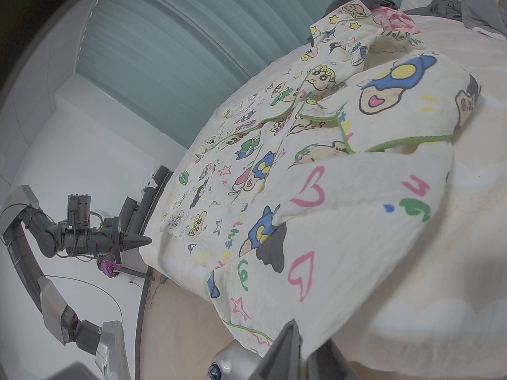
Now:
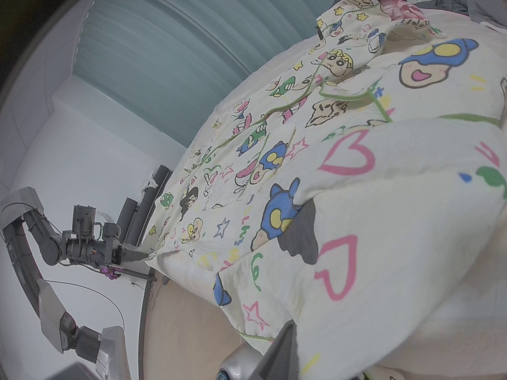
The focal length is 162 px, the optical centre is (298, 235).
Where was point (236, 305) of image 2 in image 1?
[224, 299]
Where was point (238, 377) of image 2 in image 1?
[228, 370]
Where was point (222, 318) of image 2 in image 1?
[215, 315]
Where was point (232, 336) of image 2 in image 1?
[225, 334]
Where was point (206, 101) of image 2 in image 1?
[207, 104]
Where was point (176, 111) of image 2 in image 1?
[178, 112]
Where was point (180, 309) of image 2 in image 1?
[176, 308]
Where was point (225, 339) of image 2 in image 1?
[219, 338]
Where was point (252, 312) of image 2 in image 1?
[238, 305]
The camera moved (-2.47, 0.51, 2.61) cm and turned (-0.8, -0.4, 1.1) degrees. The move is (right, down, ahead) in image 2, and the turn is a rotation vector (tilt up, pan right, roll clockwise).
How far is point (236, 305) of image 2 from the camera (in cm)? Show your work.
In image 1: (224, 299)
Lens distortion: too large to triangulate
Depth ≈ 14.4 cm
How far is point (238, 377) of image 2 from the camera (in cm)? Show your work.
In image 1: (228, 370)
Lens distortion: too large to triangulate
Depth ≈ 27.2 cm
